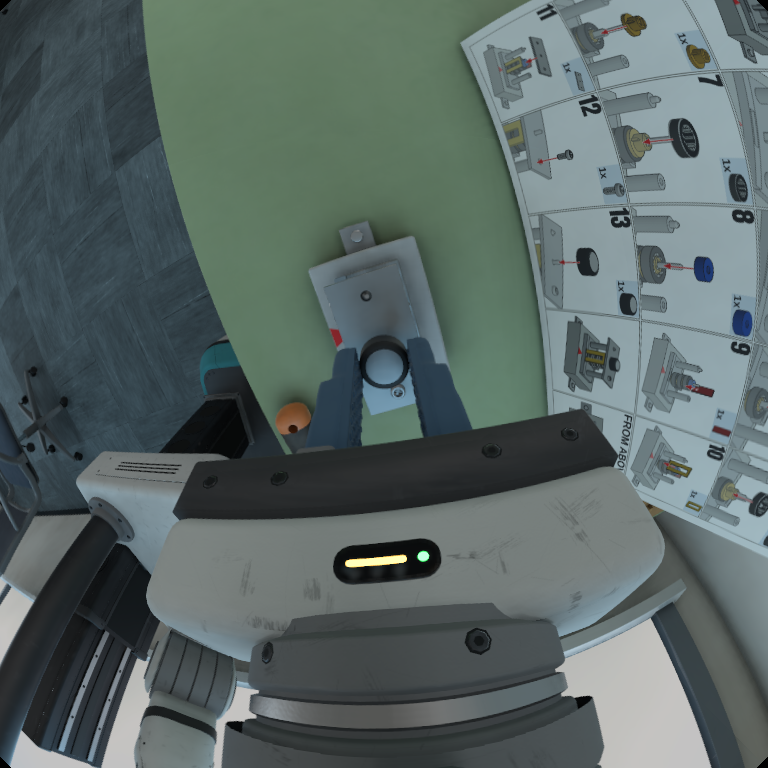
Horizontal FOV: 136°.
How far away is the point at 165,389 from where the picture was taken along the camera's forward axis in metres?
1.167

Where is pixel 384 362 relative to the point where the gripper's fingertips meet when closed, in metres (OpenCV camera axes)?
(0.000, 0.002, -0.009)

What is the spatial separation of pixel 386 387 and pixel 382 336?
0.084 ft

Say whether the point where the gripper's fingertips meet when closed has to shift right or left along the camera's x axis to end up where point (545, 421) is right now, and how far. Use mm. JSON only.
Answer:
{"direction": "right", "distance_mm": 41}

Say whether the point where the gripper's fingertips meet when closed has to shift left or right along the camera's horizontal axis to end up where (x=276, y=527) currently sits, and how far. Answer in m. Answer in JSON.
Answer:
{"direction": "left", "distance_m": 0.022}

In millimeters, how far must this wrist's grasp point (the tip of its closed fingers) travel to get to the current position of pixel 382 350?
12

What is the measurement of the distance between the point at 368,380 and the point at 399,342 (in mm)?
24

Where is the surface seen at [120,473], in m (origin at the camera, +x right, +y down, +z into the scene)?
(-0.363, 0.123, 0.328)

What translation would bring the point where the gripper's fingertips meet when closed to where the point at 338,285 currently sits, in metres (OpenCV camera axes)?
(-0.025, -0.042, 0.006)

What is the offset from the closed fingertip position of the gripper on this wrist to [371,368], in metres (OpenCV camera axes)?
(-0.006, 0.005, -0.008)

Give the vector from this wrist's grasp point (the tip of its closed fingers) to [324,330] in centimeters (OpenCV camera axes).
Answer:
(-5.0, -3.3, 10.4)

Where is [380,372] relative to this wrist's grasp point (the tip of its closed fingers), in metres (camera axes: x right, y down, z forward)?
(-0.002, 0.007, -0.007)

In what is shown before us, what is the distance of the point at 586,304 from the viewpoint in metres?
0.211

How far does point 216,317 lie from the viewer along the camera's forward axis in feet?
3.445

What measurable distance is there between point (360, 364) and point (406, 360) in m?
0.022

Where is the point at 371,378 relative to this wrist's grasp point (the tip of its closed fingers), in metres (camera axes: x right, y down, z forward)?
(-0.006, 0.009, -0.006)

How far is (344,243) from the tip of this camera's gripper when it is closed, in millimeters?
124

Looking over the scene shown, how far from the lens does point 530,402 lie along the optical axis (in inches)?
11.75

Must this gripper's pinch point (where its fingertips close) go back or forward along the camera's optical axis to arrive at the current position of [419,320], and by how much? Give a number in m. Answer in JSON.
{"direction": "forward", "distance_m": 0.071}

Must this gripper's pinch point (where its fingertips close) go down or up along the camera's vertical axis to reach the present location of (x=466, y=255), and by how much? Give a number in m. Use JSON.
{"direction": "up", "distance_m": 0.092}
